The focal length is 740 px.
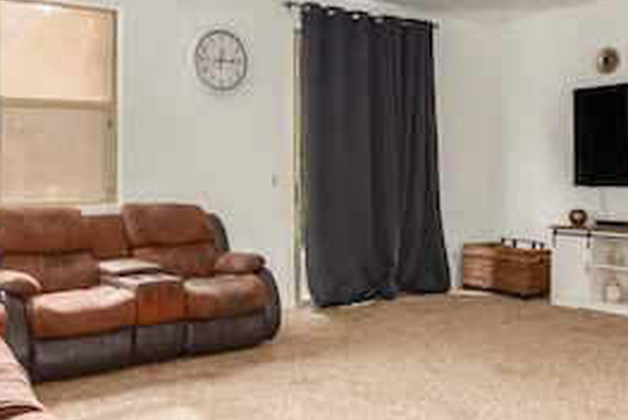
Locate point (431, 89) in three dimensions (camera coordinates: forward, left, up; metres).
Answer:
(6.58, -1.02, 1.07)

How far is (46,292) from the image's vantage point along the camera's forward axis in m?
4.19

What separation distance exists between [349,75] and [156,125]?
175cm

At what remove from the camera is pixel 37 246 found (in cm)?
430

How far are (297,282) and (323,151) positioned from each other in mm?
1074

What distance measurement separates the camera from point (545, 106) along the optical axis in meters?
6.82

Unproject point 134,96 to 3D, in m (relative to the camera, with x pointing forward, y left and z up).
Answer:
(5.10, 1.26, 0.80)

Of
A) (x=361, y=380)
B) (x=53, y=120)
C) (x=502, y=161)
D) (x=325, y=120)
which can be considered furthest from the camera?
(x=502, y=161)

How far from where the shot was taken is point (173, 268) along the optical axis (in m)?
4.85

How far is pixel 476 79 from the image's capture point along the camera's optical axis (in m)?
7.11

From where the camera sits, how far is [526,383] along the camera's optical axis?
3.99 metres

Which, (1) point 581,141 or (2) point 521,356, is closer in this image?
(2) point 521,356

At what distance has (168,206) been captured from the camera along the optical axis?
499 centimetres

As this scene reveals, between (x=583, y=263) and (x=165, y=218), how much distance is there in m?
3.36

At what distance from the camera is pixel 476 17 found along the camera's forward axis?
22.8 feet

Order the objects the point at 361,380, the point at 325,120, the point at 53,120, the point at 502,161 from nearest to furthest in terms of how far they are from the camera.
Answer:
the point at 361,380 < the point at 53,120 < the point at 325,120 < the point at 502,161

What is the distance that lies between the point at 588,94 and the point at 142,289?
13.4 feet

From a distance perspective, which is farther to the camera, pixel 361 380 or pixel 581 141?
pixel 581 141

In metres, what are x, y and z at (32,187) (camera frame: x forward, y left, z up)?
(4.81, 1.87, 0.16)

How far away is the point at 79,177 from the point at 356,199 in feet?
7.40

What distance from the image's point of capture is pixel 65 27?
4898mm

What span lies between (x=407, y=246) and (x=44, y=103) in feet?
10.7

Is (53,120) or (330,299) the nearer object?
(53,120)
